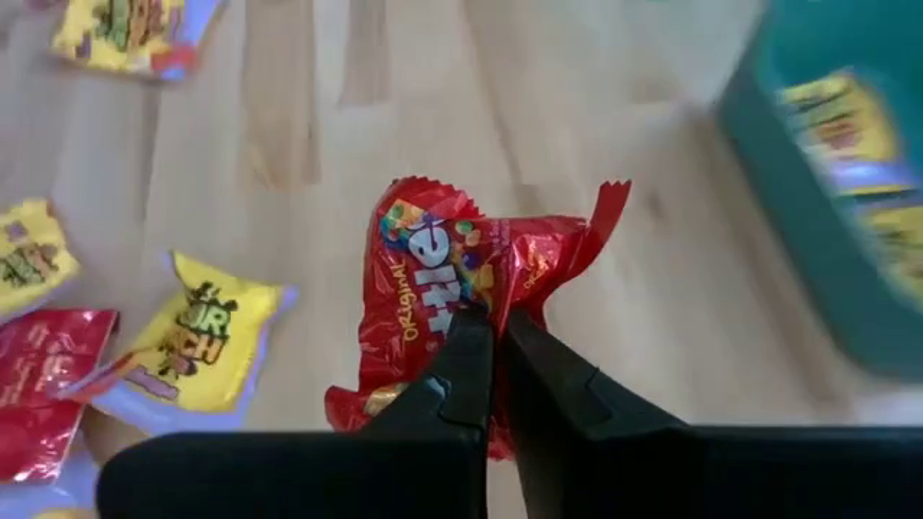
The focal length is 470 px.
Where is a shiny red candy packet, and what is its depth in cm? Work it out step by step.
Position in the image: (52, 340)
Opposite edges: (59, 310), (59, 473)
Apparent size = 473 - 310 = 163 px
Actual size ~ 6.6 cm
Distance from the camera = focal length * actual size / apparent size = 470 * 6.6 / 163 = 19.0 cm
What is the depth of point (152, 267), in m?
0.22
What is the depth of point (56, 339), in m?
0.19
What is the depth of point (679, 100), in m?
0.28
